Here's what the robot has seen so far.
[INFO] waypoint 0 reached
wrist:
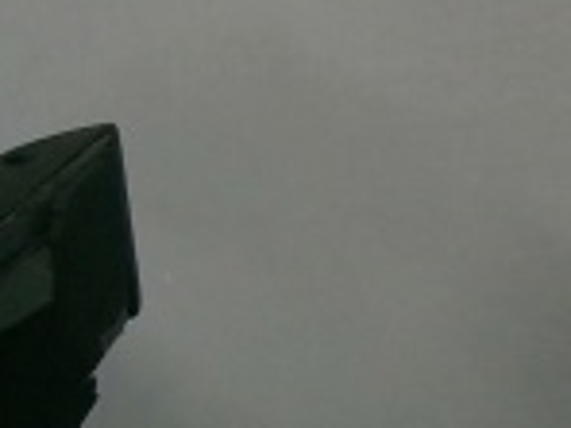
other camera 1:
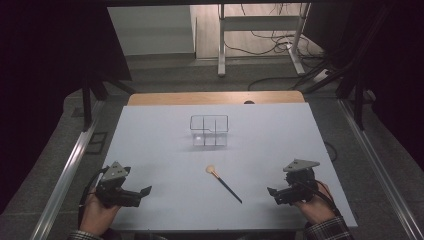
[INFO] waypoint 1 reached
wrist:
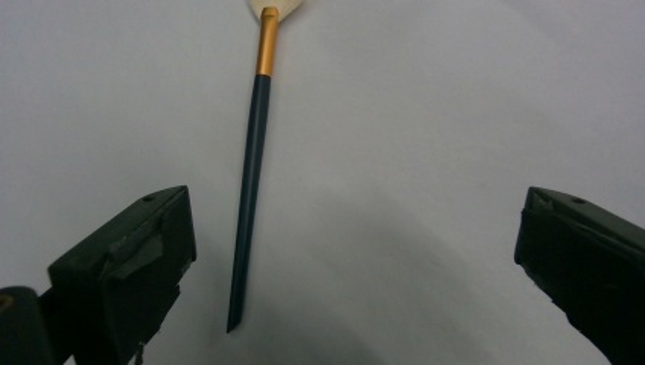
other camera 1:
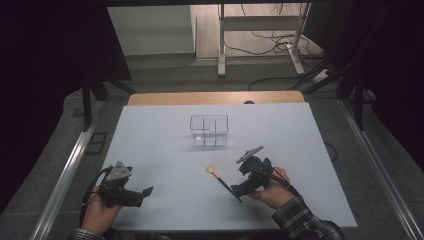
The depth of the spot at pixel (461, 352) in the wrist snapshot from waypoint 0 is 6 inches.
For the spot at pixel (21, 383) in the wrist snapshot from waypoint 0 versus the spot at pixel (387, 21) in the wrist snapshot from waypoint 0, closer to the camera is the spot at pixel (21, 383) in the wrist snapshot from waypoint 0.
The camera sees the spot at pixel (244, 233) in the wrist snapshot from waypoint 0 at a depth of 6 inches.
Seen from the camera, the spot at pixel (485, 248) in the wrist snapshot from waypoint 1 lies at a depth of 5 inches.
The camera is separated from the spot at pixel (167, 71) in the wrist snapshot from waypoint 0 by 7 inches.
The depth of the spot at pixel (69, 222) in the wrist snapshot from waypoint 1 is 6 inches.
